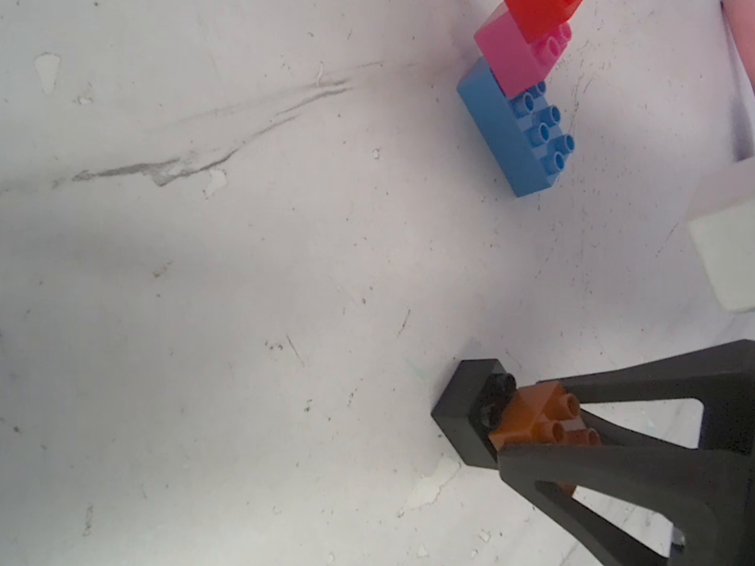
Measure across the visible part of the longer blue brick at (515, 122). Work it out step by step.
Physical size ≈ 3.7 cm
Edge pixels: (485, 139), (548, 104)
Size in the image = √((548 − 485)² + (139 − 104)²) = 72 px
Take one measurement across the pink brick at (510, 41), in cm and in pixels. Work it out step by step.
Physical size ≈ 3.4 cm
Edge pixels: (484, 23), (551, 69)
Size in the image = √((551 − 484)² + (69 − 23)²) = 81 px
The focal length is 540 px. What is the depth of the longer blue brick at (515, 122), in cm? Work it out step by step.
Distance = focal length × physical size / size in the image = 540 × 3.7 / 72 = 27.8 cm
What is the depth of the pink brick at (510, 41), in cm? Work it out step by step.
Distance = focal length × physical size / size in the image = 540 × 3.4 / 81 = 22.7 cm
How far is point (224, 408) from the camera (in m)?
0.171
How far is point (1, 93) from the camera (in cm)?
14.4
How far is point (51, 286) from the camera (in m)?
0.146
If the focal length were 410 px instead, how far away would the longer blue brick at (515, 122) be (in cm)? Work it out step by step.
Distance = focal length × physical size / size in the image = 410 × 3.7 / 72 = 21.1 cm
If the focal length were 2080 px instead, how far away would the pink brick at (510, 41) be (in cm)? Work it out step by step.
Distance = focal length × physical size / size in the image = 2080 × 3.4 / 81 = 87.3 cm
